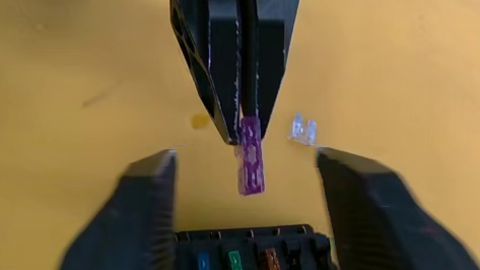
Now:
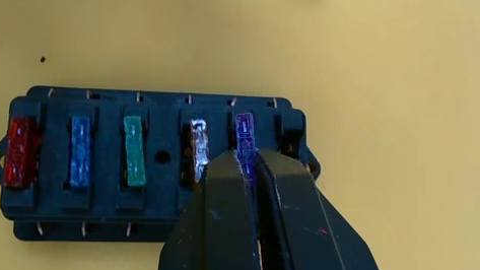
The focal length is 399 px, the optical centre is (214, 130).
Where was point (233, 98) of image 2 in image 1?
[278, 228]
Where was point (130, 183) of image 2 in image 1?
out of view
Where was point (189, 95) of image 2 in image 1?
[251, 230]
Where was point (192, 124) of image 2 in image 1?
[267, 252]
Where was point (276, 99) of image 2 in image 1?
[304, 226]
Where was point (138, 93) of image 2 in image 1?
[219, 231]
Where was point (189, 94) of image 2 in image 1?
[250, 229]
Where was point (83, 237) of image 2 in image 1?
out of view
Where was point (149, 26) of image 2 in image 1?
[211, 183]
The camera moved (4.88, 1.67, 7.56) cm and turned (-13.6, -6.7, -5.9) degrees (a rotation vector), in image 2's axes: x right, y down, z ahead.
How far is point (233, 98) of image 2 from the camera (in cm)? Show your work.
Match in image 1: (278, 228)
Lens distortion: small
Corrected for the turn = (278, 228) rotated by (13.6, 6.7, 5.9) degrees = (319, 141)
Parallax in x = 319 − 233 = 86 px
Pixels from centre = 319 − 214 = 105 px
Depth = (focal length × move right − pixels from centre × move ahead) ÷ parallax = (399 × 4.88 − 105 × 7.56) ÷ 86 = (1947.12 − 793.8) ÷ 86 = 1153.32 ÷ 86 = 13.4 cm
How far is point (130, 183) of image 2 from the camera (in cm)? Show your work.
Match in image 1: out of view, so can't triangulate
Estimated depth ≈ 11.1 cm
